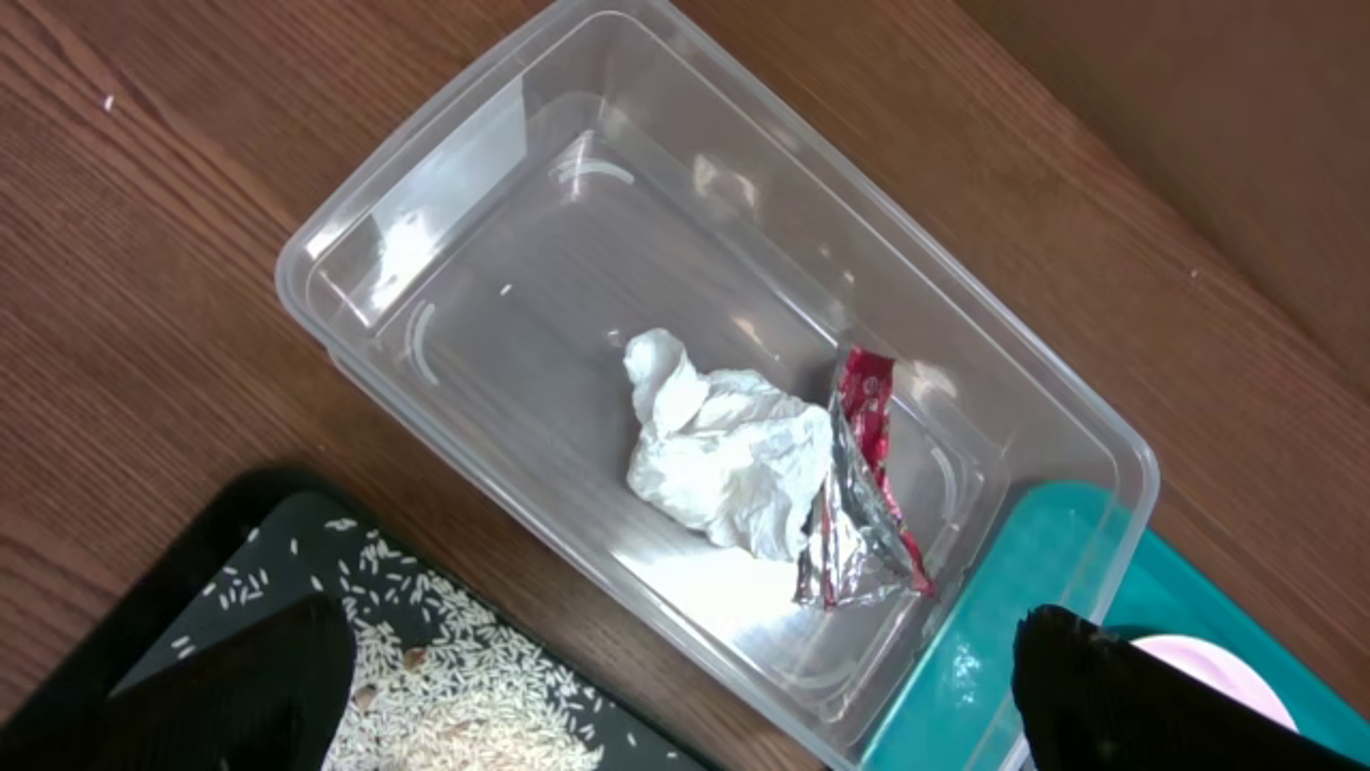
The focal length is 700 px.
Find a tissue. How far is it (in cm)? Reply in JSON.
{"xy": [735, 440], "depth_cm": 31.6}
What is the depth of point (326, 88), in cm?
33.9
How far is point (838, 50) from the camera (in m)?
0.42
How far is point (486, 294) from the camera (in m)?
0.34
